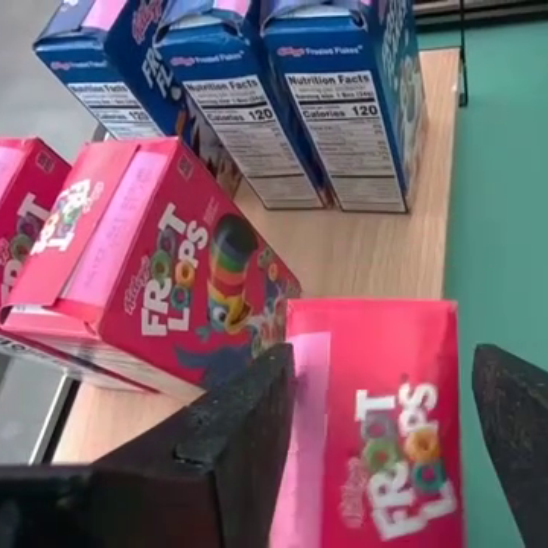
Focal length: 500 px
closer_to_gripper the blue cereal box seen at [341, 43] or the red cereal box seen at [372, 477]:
the red cereal box
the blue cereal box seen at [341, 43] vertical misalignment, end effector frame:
up 7.5 cm
